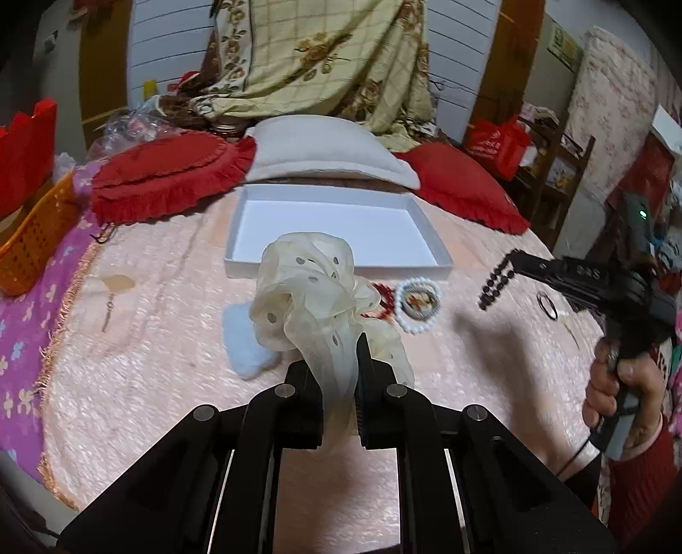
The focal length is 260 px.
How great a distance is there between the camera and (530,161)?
0.988 m

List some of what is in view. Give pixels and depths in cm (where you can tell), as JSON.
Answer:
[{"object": "white pearl bracelet", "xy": [415, 304]}, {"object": "open white box", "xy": [332, 225], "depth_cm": 44.6}, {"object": "cream organza scrunchie", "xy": [313, 293]}, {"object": "dark beaded bracelet", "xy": [496, 283]}, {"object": "pink bedspread", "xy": [149, 362], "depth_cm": 22.7}]

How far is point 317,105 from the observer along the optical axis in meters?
0.785

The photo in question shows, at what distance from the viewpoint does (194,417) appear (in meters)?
0.061

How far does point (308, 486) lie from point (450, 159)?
753mm

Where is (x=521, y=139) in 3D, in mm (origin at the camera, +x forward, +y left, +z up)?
(936, -915, 696)

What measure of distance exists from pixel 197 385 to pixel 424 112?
1269mm

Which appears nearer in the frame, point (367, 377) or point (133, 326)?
point (367, 377)

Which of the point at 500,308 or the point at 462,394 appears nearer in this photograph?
the point at 462,394

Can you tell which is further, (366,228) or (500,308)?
(366,228)

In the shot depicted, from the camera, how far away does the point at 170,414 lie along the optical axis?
0.196 meters

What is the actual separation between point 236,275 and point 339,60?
3.020ft

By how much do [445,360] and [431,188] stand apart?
1.469 feet

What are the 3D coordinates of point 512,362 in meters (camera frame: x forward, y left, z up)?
(0.303, -0.252, -0.120)

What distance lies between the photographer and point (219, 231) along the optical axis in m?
0.385

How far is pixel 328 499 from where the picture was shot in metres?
0.173

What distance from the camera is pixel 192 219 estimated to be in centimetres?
40.4

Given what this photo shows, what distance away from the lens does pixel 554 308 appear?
1.308 ft
